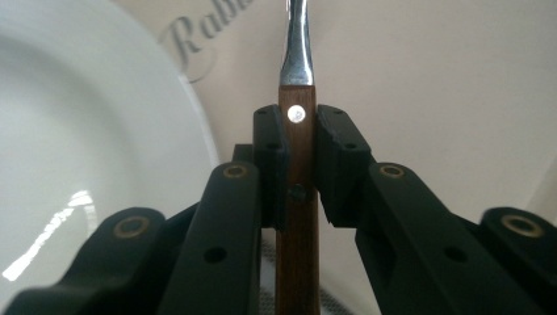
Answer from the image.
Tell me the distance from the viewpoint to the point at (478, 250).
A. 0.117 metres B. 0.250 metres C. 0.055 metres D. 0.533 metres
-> C
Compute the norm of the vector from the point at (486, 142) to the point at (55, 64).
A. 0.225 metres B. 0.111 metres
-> A
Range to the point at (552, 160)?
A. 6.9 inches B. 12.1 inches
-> A
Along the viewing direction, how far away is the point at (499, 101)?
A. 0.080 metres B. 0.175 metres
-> B
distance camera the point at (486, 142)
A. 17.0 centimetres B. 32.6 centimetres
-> A
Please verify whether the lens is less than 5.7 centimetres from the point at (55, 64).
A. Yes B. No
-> B
